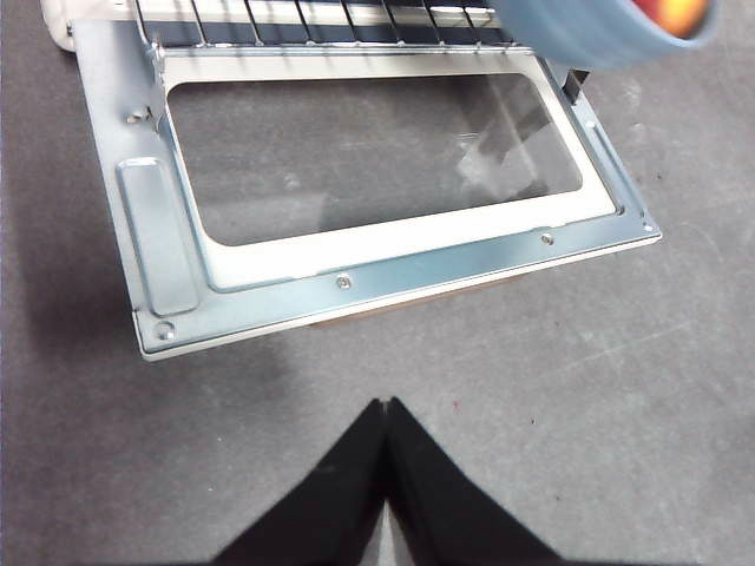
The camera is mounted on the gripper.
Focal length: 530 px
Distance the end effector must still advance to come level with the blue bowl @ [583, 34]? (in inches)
5.9 inches
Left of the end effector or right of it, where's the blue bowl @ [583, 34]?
right
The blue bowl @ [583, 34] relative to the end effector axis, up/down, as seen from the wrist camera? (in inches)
up by 3.6 inches
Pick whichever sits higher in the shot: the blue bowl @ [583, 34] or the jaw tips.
the blue bowl @ [583, 34]
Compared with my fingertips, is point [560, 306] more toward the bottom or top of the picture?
top
